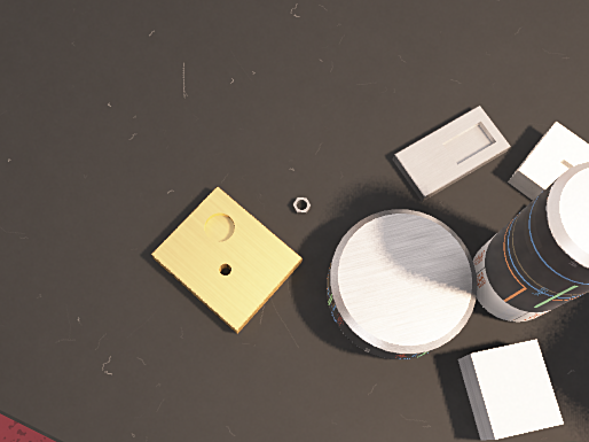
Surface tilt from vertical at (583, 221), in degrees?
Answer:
90 degrees
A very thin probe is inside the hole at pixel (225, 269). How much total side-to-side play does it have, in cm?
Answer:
0.8 cm
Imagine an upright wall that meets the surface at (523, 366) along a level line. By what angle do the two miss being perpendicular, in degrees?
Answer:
0 degrees
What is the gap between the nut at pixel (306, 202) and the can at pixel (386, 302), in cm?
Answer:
3.0 cm
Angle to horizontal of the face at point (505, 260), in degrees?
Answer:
90 degrees
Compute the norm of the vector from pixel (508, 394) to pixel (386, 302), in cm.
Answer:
8.4 cm
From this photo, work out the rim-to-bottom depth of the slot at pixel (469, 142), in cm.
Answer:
0.5 cm
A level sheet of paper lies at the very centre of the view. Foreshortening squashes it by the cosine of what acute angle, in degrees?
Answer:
18 degrees
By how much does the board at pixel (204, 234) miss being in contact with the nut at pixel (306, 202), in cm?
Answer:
2.2 cm
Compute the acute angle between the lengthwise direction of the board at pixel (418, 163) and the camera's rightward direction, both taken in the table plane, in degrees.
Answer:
32 degrees
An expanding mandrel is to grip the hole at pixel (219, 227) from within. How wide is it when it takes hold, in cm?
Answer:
1.9 cm
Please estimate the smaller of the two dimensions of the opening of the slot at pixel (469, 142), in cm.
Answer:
1.7 cm
